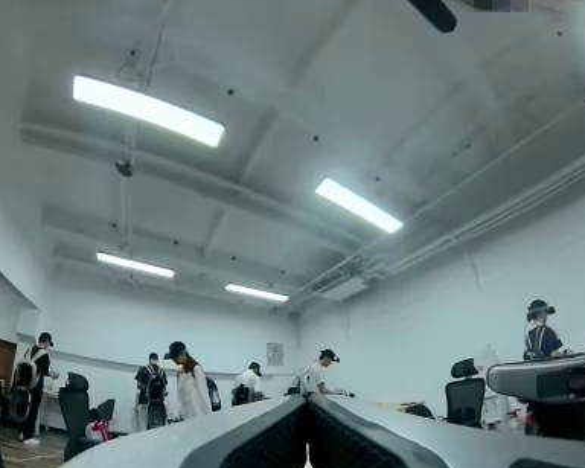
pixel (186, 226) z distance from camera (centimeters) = 354
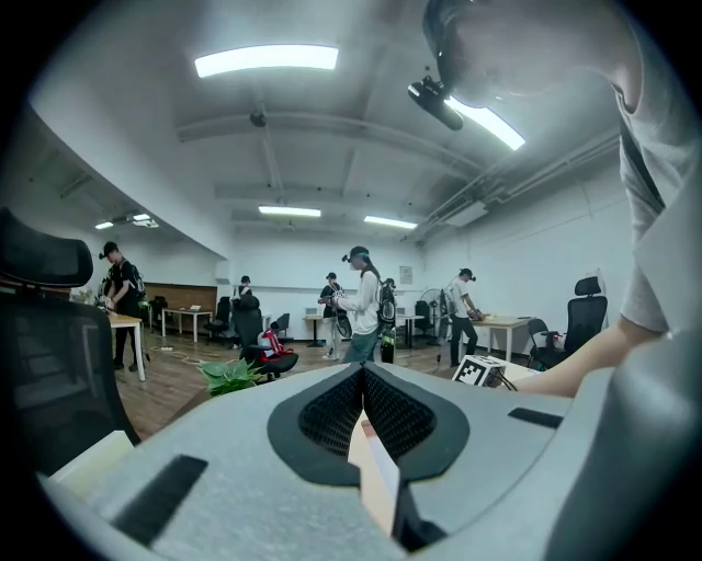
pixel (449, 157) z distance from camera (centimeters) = 225
